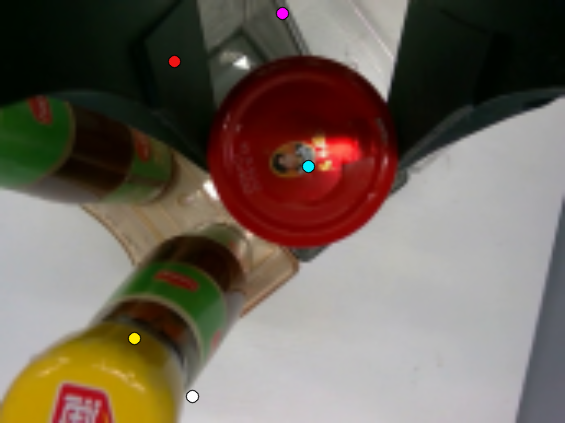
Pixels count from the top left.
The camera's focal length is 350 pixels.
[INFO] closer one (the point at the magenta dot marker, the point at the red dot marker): The point at the red dot marker
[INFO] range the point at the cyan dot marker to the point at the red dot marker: 5.2 cm
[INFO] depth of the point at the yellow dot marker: 7.3 cm
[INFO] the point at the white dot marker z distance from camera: 25.8 cm
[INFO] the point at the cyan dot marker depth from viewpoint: 11.6 cm
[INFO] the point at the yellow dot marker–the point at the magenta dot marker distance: 19.7 cm
